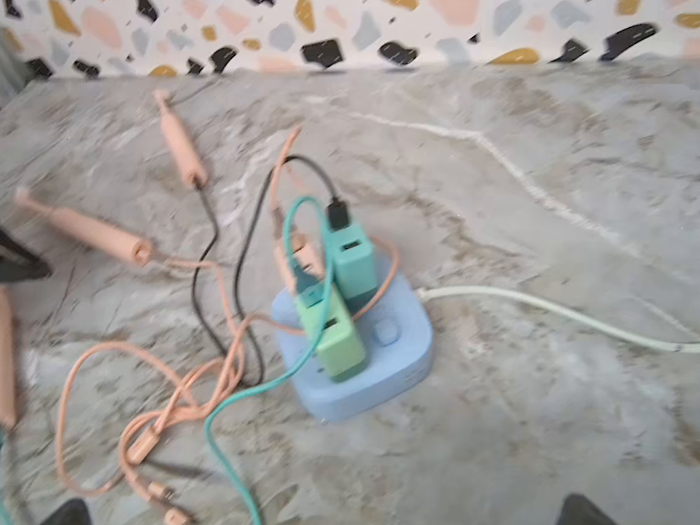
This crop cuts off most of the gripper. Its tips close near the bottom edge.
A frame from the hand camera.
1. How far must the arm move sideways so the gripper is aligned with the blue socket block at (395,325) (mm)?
Right: 42 mm
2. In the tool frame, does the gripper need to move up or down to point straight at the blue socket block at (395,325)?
Down
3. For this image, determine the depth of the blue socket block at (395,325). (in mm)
About 307 mm
